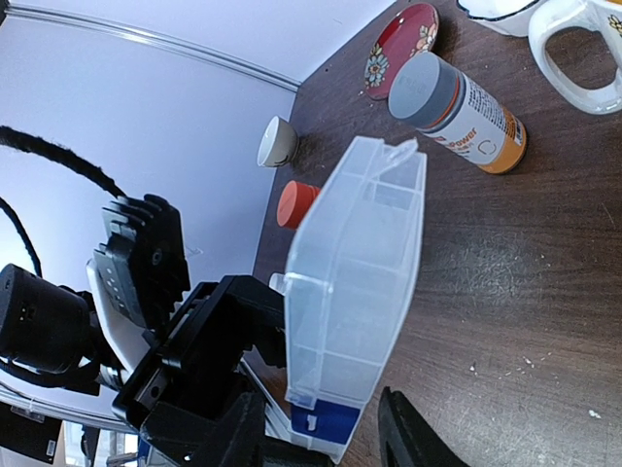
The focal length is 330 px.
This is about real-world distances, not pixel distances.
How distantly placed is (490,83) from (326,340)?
30.4cm

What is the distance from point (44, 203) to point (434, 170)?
0.836m

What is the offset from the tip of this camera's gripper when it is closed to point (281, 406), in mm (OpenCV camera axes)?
(-58, 228, 389)

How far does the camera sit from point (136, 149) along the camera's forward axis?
718mm

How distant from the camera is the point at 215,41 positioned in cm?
73.8

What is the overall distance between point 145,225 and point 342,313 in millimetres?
87

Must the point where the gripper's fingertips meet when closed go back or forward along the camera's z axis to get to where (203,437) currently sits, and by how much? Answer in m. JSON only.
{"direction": "forward", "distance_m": 0.020}

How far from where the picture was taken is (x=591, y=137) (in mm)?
167

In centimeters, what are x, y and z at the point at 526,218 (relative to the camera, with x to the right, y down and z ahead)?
(15.5, -0.9, 21.0)

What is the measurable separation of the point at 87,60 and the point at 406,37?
2.607 ft

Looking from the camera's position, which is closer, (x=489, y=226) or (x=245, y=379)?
(x=245, y=379)

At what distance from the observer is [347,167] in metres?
0.079

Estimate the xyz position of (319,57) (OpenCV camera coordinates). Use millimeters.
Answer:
(8, -427, 738)

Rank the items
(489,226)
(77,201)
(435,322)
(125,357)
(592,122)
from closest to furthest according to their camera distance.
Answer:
(125,357), (592,122), (489,226), (435,322), (77,201)

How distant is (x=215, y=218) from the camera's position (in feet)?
2.637

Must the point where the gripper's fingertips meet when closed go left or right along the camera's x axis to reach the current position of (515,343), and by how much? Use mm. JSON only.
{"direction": "right", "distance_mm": 138}

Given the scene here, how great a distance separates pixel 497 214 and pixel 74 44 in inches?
40.00

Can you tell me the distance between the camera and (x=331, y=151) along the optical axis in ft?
1.789

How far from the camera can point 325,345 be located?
0.066 metres

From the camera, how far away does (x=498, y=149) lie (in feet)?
0.687

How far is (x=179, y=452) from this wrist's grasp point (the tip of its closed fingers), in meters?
0.077

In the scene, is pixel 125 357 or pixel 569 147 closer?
pixel 125 357

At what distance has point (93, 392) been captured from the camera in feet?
0.671

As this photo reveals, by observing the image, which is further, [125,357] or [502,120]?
[502,120]

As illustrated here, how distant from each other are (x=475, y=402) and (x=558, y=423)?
7.0 centimetres

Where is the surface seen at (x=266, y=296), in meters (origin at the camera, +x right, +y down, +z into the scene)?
(-0.027, 0.036, 0.179)

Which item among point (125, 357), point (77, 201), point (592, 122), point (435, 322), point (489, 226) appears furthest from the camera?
point (77, 201)
